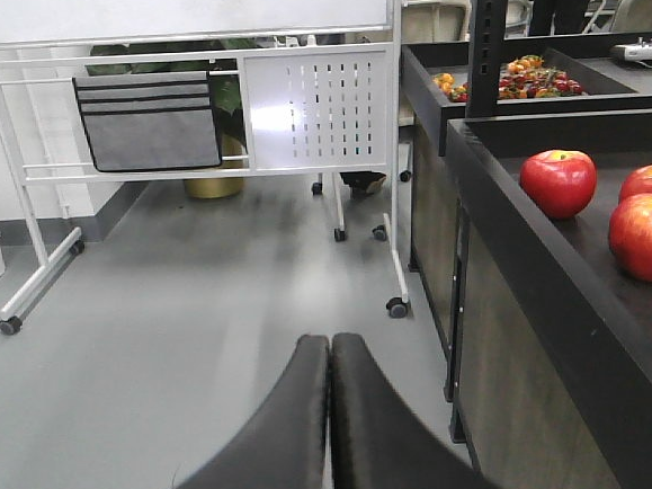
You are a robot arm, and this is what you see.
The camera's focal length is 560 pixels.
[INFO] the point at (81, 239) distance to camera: 232.7 cm
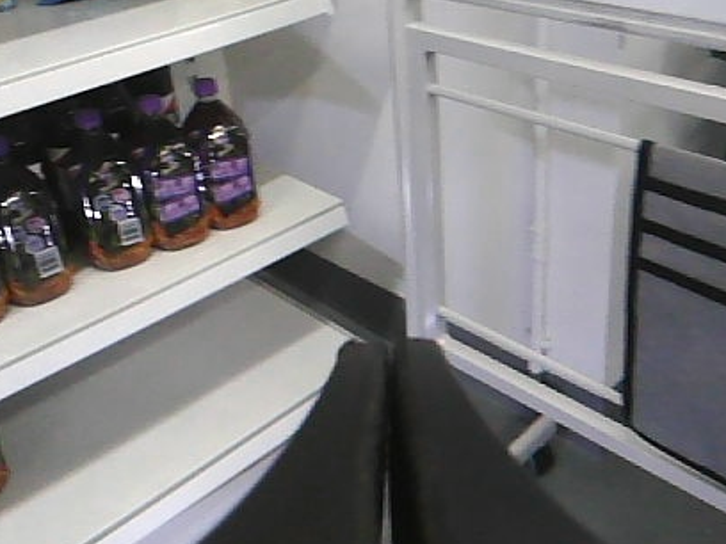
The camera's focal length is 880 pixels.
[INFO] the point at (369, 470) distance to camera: 8.2 cm
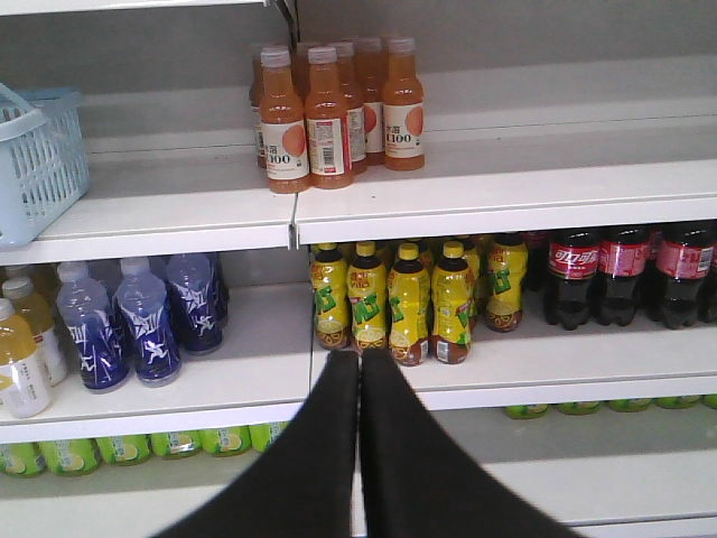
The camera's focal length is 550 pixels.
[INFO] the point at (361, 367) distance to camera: 11.0 cm
